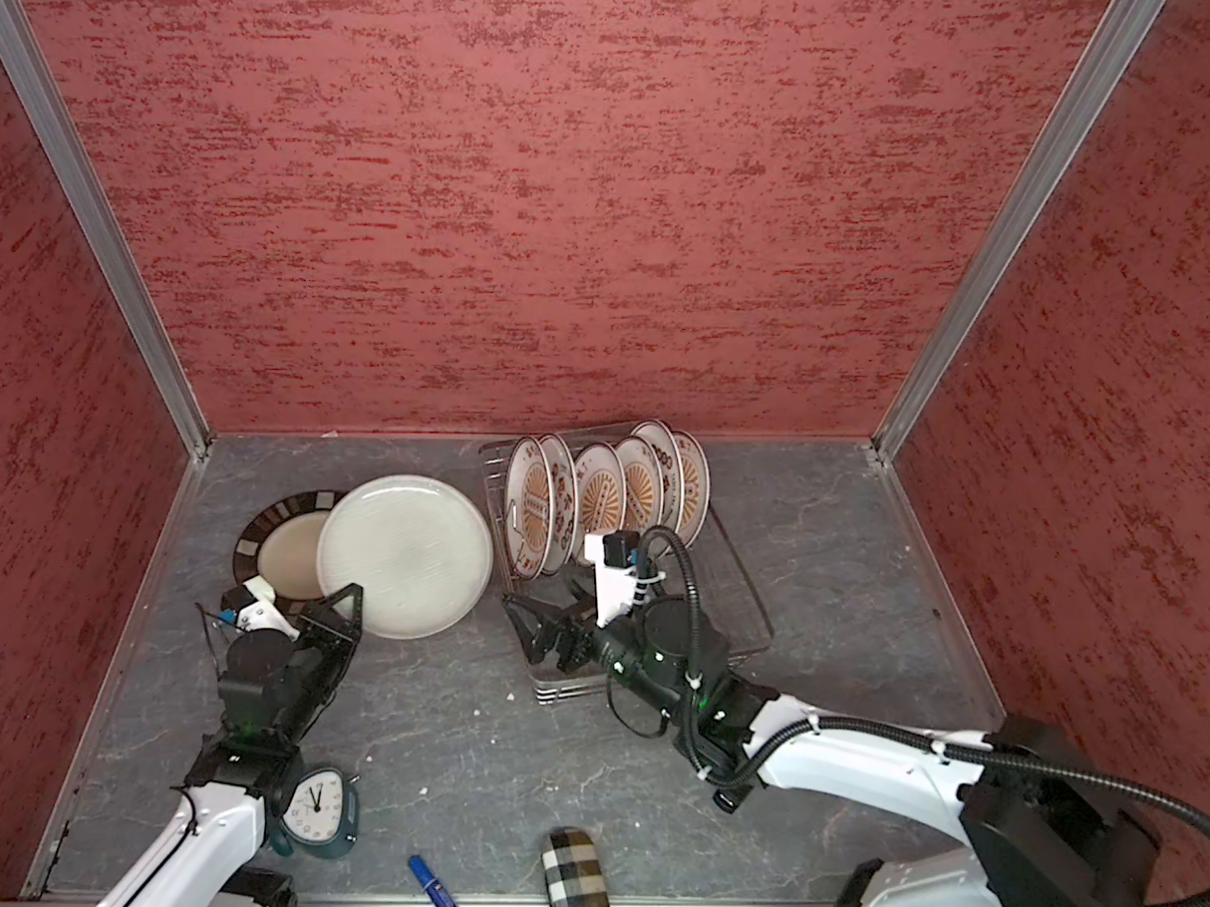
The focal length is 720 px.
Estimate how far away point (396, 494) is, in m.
0.886
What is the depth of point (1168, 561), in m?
0.743
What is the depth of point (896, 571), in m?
1.087
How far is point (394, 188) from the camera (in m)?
0.936
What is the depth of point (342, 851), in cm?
81.0
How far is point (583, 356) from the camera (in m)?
1.141
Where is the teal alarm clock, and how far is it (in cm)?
(347, 841), 79.6 cm
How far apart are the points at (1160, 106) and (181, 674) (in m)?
1.319
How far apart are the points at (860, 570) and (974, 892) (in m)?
0.622
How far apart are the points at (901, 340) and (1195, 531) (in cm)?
51.4
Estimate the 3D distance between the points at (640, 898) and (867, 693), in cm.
41.2
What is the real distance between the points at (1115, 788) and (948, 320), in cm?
85.7
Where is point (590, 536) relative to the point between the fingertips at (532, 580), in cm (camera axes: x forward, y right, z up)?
-8.4, 5.4, 5.1
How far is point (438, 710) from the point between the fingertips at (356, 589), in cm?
20.7
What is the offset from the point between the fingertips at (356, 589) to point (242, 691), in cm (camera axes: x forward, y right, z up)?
-22.6, -4.8, -6.0
